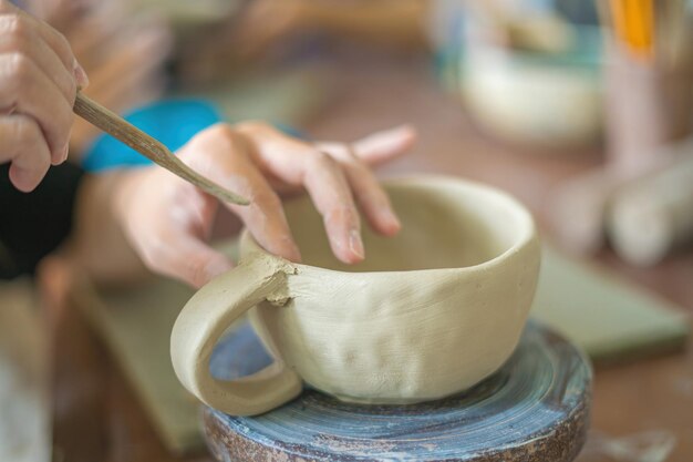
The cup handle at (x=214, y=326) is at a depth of 46.3 centimetres.
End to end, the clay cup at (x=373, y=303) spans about 14.0 centimetres.
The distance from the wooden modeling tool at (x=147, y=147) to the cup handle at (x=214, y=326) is 6.7 centimetres.
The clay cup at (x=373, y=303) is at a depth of 46.0 centimetres.
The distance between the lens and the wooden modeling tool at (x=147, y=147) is 45.0 centimetres.
